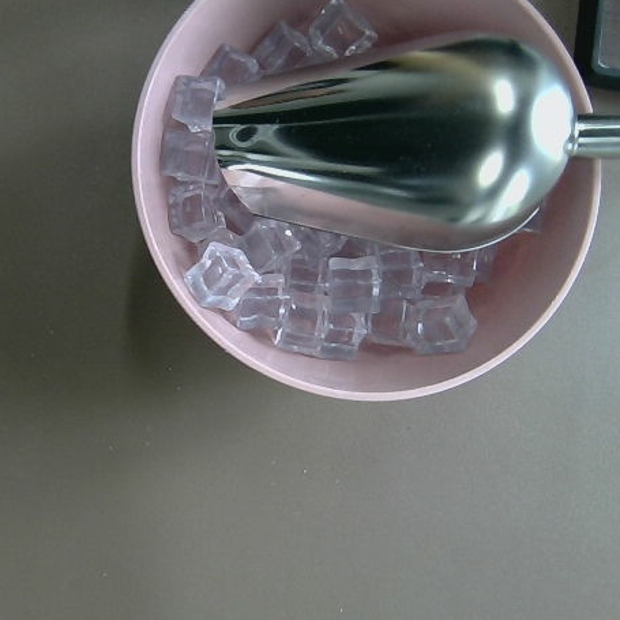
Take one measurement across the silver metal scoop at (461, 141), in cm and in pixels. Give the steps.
True span ~ 14.7 cm
Opposite edges: (236, 190), (589, 114)
Span in the image = sqrt((589 - 236)**2 + (190 - 114)**2) = 361 px
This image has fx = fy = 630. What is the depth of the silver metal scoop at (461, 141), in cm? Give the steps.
Distance from the camera = focal length * true span / span in the image = 630 * 14.7 / 361 = 25.7 cm
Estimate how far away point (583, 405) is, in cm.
35.8
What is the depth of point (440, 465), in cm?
35.2
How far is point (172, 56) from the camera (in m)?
0.265
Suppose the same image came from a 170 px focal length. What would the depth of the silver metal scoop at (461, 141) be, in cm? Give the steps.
Distance from the camera = focal length * true span / span in the image = 170 * 14.7 / 361 = 6.9 cm
